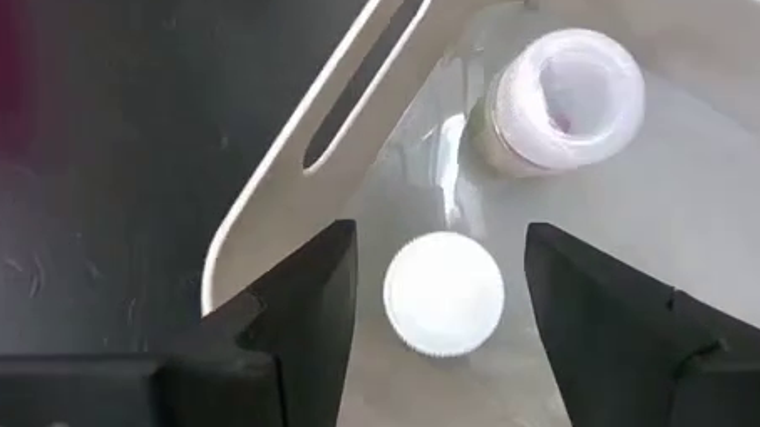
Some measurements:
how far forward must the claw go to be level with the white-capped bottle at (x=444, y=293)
0.6 cm
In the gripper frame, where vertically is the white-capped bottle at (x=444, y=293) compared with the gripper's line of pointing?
Down 1.6 cm
